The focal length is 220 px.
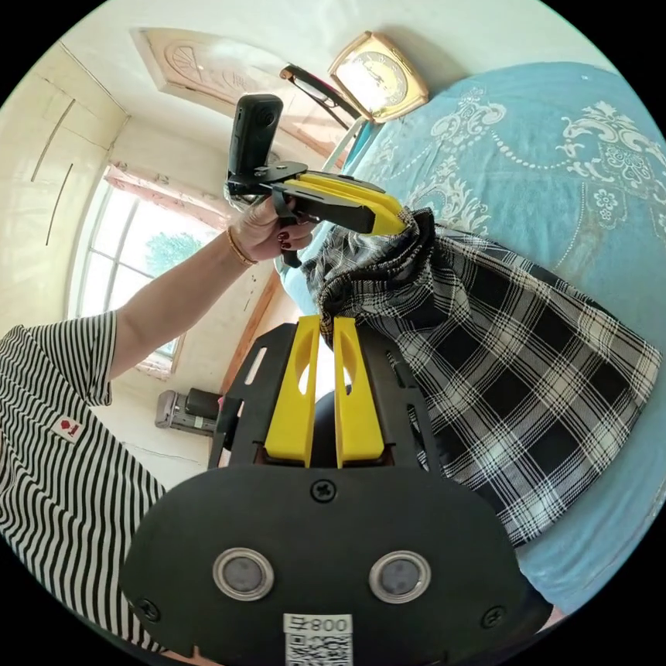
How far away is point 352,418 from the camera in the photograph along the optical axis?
0.071m

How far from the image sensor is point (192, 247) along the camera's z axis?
298.2cm

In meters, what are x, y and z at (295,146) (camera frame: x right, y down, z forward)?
(-0.380, -2.021, 1.800)

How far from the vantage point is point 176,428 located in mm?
3244

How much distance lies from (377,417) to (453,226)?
43.5 centimetres

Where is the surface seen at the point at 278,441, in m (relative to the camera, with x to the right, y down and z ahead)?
(-0.017, 0.034, 0.062)

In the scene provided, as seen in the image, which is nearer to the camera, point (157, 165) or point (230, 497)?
point (230, 497)

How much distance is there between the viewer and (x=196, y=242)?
9.766ft

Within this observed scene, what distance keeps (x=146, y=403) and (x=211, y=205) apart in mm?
3881

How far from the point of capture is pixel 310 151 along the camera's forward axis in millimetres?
1856

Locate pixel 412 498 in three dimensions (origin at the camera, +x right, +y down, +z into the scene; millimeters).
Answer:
(21, 42, 44)

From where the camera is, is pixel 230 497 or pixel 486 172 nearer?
pixel 230 497

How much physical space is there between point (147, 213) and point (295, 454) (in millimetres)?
4313

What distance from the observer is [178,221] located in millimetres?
2688

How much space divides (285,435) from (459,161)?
2.104 ft

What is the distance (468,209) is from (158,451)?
462.5 centimetres

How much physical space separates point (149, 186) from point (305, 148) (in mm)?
2512

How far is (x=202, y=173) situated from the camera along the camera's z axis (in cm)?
232.5

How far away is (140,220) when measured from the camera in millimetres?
2393

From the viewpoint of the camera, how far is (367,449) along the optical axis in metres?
0.062

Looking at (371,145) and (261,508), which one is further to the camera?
(371,145)

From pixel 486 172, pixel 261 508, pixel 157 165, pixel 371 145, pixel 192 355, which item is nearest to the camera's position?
pixel 261 508

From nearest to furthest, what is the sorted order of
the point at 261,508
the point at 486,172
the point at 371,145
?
the point at 261,508
the point at 486,172
the point at 371,145
